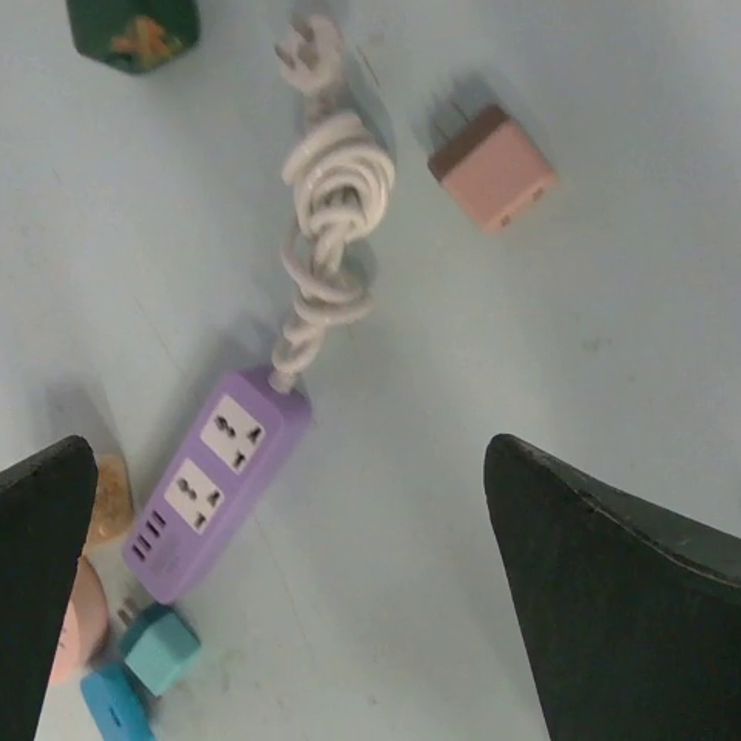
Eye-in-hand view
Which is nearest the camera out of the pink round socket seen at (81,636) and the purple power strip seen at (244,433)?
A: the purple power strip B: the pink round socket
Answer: A
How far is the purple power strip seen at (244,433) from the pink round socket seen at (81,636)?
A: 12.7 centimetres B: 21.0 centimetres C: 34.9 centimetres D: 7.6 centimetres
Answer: B
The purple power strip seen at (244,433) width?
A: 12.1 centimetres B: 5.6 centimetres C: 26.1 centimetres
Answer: B
